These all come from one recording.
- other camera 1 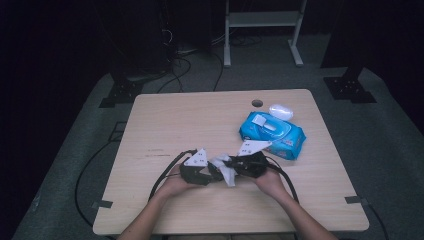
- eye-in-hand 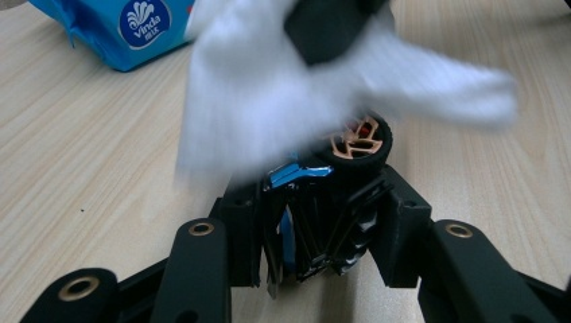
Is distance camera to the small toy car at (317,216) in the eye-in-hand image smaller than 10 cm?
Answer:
Yes
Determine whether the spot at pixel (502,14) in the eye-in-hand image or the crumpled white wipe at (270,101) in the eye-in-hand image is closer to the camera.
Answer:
The closer one is the crumpled white wipe at (270,101) in the eye-in-hand image.
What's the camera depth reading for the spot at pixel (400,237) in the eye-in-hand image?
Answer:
Roughly 6.9 cm from the viewpoint.
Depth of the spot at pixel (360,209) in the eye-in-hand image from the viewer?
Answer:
The depth is 7.7 cm.
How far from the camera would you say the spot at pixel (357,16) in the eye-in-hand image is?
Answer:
It's about 7.1 cm away.
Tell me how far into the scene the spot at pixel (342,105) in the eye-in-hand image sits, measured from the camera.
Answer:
Roughly 6.9 cm.
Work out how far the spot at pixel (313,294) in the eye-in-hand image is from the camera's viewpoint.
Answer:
Depth: 11.3 cm.
